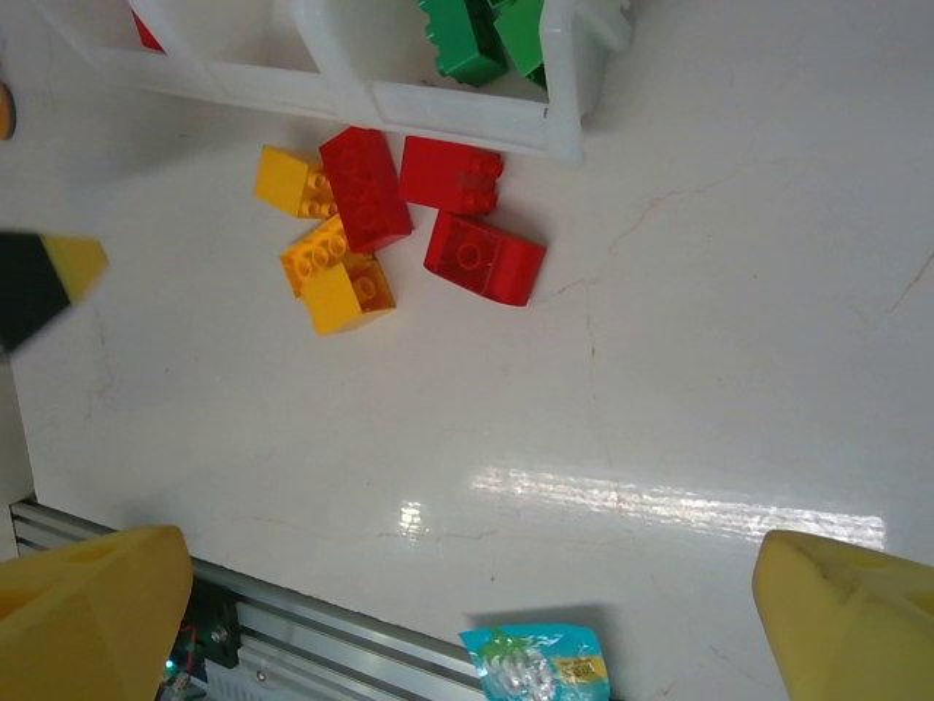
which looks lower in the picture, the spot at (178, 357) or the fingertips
the fingertips

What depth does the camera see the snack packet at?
0.317m

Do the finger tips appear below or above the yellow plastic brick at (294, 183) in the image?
below

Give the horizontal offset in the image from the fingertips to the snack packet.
0.041m to the right

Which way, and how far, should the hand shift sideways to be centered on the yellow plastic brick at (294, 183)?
0.101m to the left

